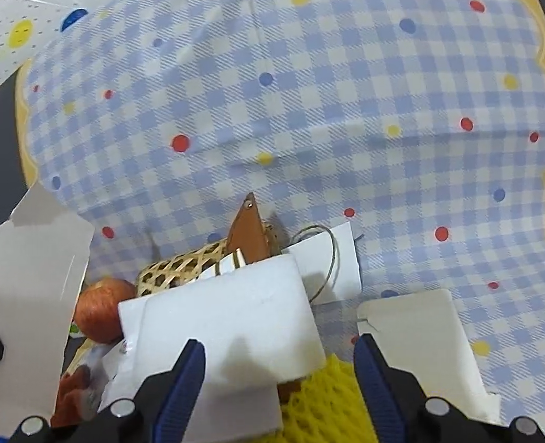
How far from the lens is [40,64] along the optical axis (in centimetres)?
27.3

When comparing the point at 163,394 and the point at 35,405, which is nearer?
the point at 163,394

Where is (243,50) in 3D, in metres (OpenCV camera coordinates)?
(-0.024, -0.144, 0.244)

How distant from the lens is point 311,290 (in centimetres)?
27.1

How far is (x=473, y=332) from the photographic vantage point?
0.666 ft

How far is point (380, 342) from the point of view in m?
0.219

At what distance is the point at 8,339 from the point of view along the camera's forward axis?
140 millimetres

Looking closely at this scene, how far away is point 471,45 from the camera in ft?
0.720

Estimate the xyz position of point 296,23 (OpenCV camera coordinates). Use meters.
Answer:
(0.019, -0.168, 0.236)

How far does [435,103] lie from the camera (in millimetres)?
242

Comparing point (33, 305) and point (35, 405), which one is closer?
point (35, 405)

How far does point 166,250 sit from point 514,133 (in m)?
0.362

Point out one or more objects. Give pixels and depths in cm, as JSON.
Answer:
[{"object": "white foam block", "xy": [226, 322], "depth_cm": 16.3}, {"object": "torn card", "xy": [26, 311], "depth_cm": 16.1}]

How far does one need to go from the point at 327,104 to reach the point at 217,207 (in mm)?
133

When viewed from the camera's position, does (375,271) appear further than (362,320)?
Yes

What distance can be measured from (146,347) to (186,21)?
260 millimetres

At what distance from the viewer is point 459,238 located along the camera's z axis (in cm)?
29.2

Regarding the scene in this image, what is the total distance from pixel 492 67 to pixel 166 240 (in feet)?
1.162
